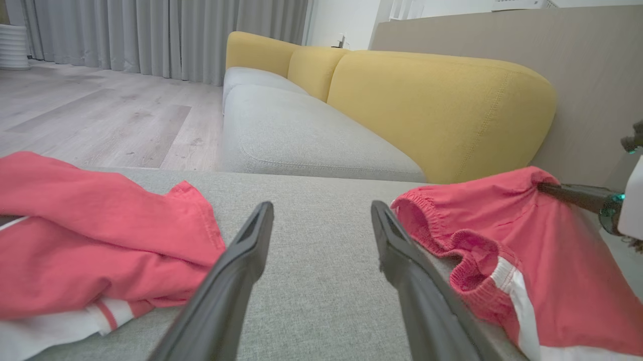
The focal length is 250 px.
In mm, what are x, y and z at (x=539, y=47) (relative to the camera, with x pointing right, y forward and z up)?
(726, 780, 486)

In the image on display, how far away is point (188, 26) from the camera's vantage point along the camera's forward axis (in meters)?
2.77

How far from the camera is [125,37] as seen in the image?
2.62 meters

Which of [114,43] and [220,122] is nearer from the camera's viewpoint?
[220,122]

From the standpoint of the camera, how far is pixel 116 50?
264.6 centimetres

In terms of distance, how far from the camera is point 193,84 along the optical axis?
2.84 metres

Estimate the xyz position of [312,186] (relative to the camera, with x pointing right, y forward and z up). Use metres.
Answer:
(-0.015, 0.380, 0.009)

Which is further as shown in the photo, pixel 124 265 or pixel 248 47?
pixel 248 47

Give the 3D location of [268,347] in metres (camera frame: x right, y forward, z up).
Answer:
(-0.035, 0.157, -0.101)

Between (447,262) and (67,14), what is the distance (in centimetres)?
399.0

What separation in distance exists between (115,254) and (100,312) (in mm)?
35

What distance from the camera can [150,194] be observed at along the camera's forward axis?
0.694 ft

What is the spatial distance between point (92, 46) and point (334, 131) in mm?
3445

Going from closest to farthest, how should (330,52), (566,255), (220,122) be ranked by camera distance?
(566,255) → (330,52) → (220,122)

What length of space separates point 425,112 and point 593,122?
456mm

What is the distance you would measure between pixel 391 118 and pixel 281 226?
0.84 m

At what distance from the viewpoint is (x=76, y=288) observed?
13.2 centimetres

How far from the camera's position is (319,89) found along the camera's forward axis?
65.35 inches

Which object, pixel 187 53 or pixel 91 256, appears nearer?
pixel 91 256

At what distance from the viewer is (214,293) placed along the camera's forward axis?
0.07m

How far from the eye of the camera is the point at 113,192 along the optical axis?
0.18 meters

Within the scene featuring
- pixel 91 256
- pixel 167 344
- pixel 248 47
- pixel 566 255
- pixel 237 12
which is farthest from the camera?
pixel 237 12

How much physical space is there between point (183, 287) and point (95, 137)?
4.901ft
